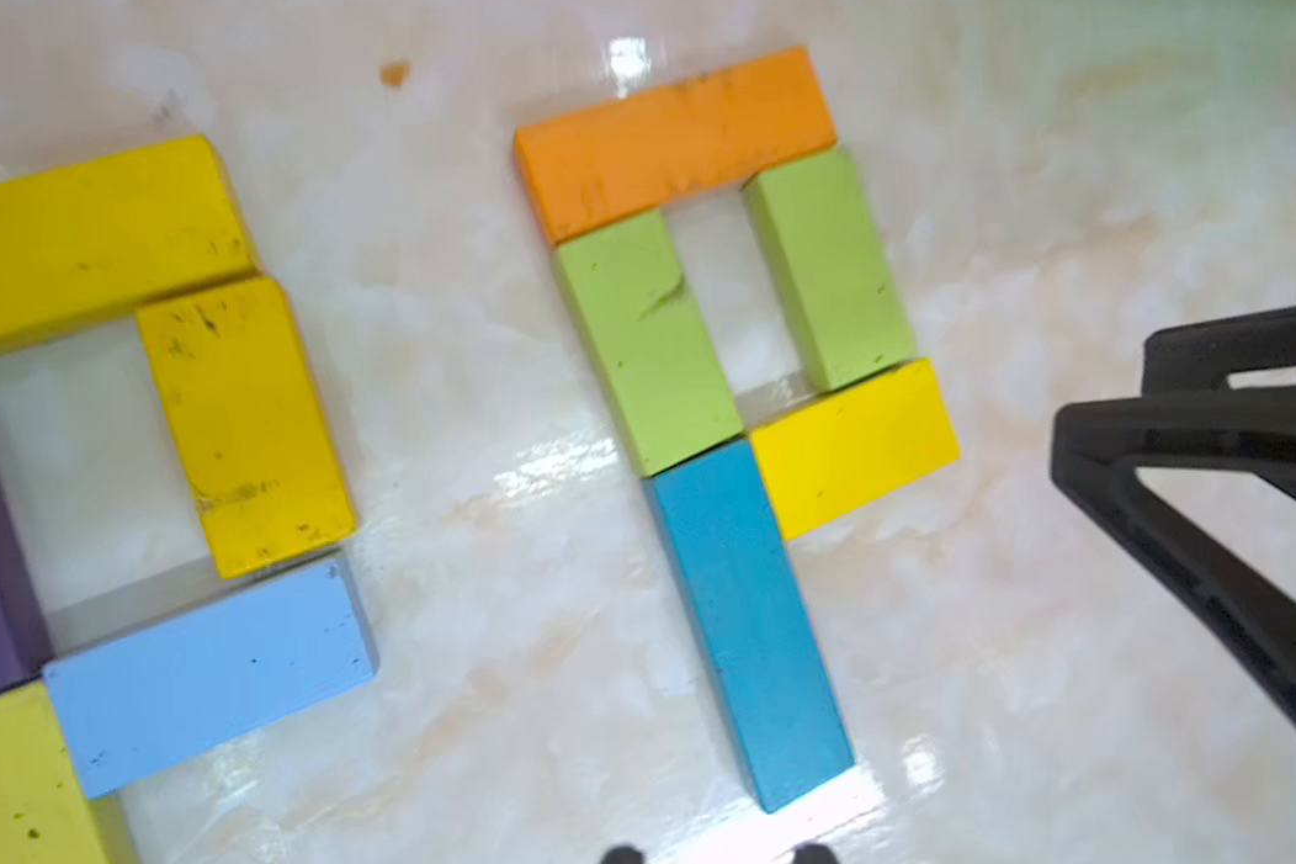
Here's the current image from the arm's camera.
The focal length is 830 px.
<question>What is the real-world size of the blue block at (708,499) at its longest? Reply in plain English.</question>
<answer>Lengthwise, the blue block at (708,499) comes in at around 9.0 cm.</answer>
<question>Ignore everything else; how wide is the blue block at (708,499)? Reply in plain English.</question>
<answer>For the blue block at (708,499), the width is 2.9 cm.</answer>
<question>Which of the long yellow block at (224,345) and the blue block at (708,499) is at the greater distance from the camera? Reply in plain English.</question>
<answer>As for the long yellow block at (224,345) and the blue block at (708,499), the farther away is the blue block.</answer>
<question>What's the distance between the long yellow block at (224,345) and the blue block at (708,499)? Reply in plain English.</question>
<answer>A straight line from the long yellow block at (224,345) to the blue block at (708,499) would be 11.8 cm long.</answer>
